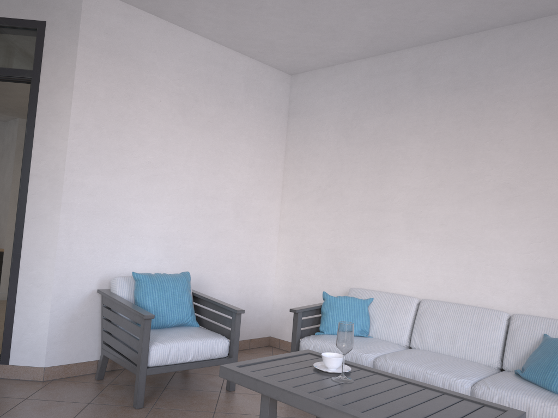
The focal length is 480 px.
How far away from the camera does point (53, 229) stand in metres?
3.48

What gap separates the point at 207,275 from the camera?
446 centimetres

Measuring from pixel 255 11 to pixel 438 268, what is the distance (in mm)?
2508

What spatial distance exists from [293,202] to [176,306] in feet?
6.11

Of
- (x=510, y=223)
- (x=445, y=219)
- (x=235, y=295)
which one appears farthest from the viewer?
(x=235, y=295)

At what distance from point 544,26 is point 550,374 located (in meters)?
2.42

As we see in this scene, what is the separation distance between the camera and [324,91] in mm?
4886

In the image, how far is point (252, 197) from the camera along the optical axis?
4.85 meters

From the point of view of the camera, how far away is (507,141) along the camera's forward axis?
361 cm

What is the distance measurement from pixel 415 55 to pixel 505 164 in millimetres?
1282

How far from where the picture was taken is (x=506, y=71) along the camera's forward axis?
3665 millimetres

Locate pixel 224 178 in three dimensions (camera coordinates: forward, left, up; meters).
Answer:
(4.58, 0.52, 0.29)

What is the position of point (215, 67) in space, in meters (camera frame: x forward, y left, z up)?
(4.48, 0.59, 1.32)

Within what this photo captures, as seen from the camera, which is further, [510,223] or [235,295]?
[235,295]

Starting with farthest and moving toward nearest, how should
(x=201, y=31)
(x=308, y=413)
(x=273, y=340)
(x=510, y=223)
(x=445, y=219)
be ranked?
1. (x=273, y=340)
2. (x=201, y=31)
3. (x=445, y=219)
4. (x=510, y=223)
5. (x=308, y=413)

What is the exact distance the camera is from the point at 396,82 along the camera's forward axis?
4314 millimetres

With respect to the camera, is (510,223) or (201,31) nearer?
(510,223)

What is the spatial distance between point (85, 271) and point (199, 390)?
122cm

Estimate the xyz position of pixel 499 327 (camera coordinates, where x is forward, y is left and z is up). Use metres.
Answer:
(3.31, -1.51, -0.82)

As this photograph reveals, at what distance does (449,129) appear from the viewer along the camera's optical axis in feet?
12.9

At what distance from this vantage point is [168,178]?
4.14 m

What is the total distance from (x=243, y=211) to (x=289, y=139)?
0.99 meters

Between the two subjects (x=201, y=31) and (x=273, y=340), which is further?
(x=273, y=340)
